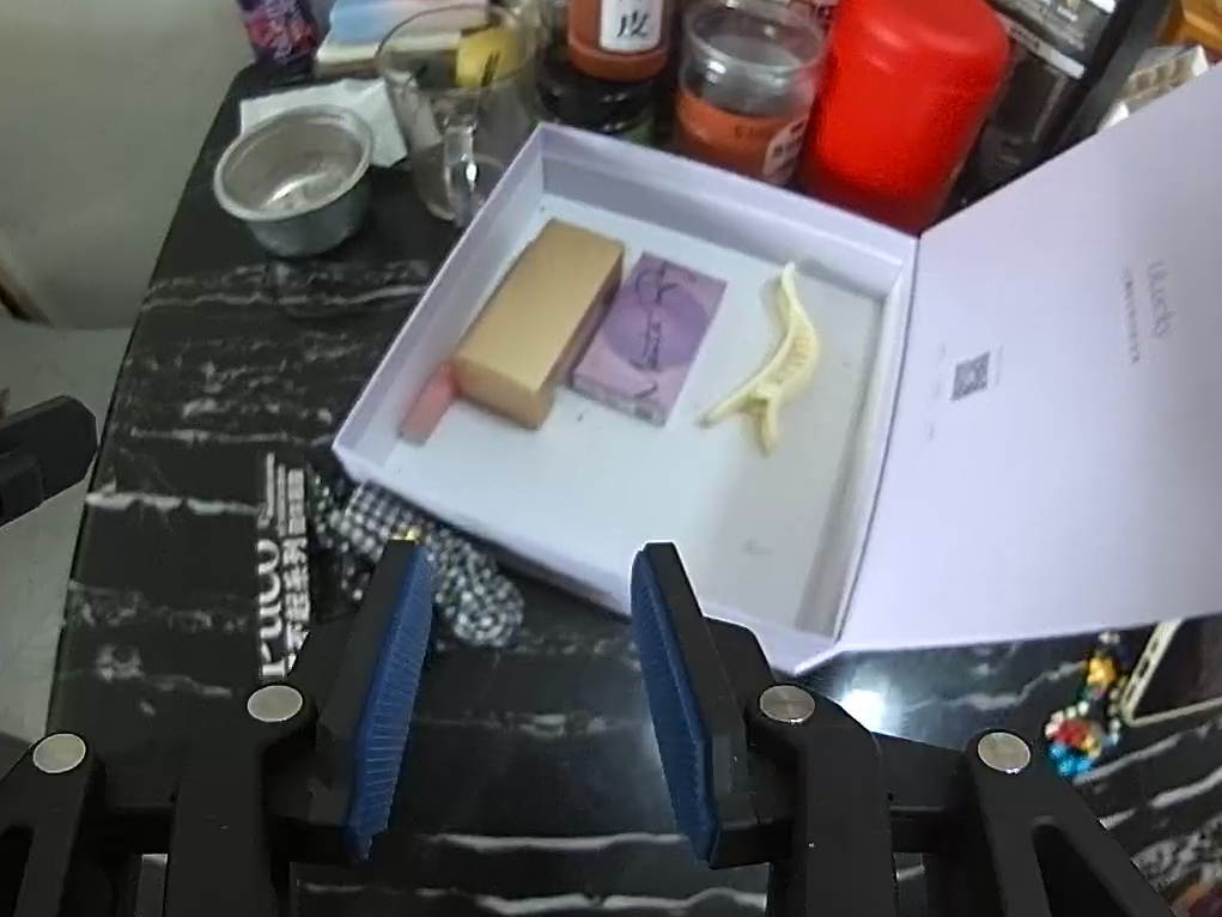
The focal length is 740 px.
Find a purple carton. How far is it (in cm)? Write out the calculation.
Location: (642, 352)
Endpoints: (604, 316), (695, 358)
Span in pixels = √((695 − 604)² + (358 − 316)²) = 100 px
Physical span ≈ 5.1 cm
Depth = focal length × physical span ÷ span in pixels = 740 × 5.1 ÷ 100 = 37.7 cm
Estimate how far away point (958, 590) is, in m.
0.21
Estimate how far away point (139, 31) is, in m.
0.53
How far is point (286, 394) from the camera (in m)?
0.38
